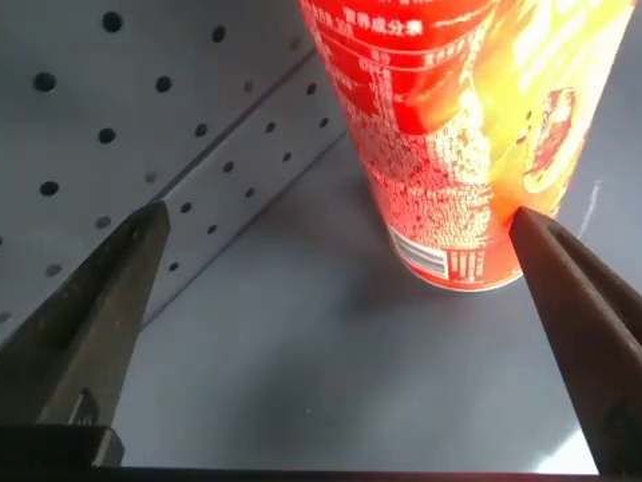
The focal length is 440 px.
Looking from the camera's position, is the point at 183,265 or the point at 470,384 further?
the point at 183,265

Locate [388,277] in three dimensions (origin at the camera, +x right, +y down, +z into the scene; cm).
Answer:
(3.0, 1.6, 19.3)

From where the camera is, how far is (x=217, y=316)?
0.666 ft

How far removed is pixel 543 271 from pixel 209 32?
0.121m

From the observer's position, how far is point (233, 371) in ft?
0.626

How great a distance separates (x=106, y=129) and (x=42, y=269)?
0.057 m

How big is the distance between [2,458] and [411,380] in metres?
0.142

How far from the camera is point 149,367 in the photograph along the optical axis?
0.199m

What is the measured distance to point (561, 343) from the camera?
0.102 meters

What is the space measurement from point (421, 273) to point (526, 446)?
0.071 meters

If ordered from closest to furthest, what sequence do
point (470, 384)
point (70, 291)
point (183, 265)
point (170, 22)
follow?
1. point (70, 291)
2. point (170, 22)
3. point (470, 384)
4. point (183, 265)

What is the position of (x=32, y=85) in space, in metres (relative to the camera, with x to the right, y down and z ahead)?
(-0.077, -0.042, 0.113)

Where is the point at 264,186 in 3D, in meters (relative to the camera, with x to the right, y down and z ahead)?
(-0.027, -0.026, 0.209)

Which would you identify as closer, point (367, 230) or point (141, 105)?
point (141, 105)

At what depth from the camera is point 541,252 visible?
110 millimetres

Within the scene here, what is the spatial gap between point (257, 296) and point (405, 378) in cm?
7.5

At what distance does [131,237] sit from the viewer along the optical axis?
0.105 metres

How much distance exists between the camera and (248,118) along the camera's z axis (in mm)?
175

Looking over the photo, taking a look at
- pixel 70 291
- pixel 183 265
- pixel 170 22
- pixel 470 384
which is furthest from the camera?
pixel 183 265

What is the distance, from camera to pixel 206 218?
0.194 meters

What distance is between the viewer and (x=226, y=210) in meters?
0.200

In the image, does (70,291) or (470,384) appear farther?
(470,384)

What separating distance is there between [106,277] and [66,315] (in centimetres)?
1.2
